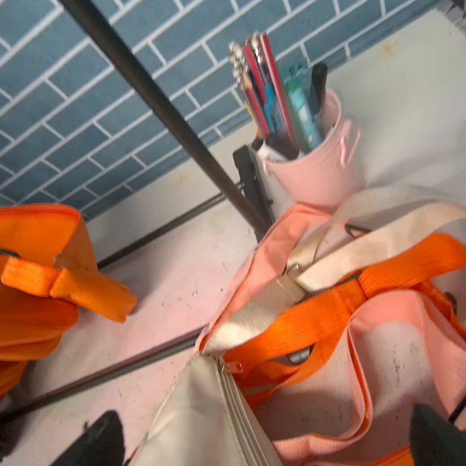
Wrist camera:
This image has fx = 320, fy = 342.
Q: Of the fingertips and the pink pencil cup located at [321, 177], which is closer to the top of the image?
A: the pink pencil cup located at [321, 177]
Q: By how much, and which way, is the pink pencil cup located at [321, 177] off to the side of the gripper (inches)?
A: right: 2.5
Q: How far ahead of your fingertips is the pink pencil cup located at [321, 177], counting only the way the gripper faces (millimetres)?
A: 262
